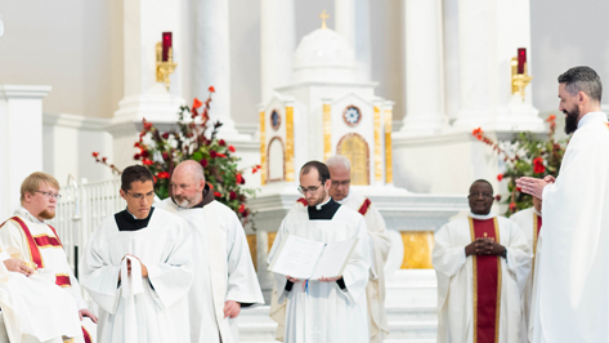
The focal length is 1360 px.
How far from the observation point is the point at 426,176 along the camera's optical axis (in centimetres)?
1475

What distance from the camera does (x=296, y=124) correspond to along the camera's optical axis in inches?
503

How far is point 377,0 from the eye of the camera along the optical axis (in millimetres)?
17685

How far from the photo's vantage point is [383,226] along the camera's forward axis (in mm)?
9412

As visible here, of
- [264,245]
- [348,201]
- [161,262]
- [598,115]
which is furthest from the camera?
[264,245]

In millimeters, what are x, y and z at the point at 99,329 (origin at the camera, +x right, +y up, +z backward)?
(-1090, -840, -7193)

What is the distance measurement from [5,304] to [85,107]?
938cm

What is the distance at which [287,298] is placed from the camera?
314 inches

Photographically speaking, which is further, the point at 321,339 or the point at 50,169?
the point at 50,169

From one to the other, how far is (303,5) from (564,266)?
11.9m

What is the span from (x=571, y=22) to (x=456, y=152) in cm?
460

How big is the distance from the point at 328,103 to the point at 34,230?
5.46 metres

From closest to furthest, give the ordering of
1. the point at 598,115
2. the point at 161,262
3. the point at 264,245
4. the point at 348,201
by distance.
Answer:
the point at 598,115 → the point at 161,262 → the point at 348,201 → the point at 264,245

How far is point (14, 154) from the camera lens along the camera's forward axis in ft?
37.5

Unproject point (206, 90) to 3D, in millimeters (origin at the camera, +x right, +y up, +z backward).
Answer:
(-1075, 884, -14931)

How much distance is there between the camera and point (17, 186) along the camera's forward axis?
1148 cm

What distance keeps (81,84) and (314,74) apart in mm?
4296

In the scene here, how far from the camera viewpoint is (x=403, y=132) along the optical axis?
591 inches

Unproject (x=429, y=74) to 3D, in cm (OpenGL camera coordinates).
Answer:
(137, 107, -1510)

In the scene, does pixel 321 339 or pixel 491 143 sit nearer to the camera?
pixel 321 339

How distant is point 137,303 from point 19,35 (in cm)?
942

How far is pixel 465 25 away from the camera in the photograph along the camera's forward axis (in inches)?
591

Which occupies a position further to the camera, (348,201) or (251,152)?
(251,152)
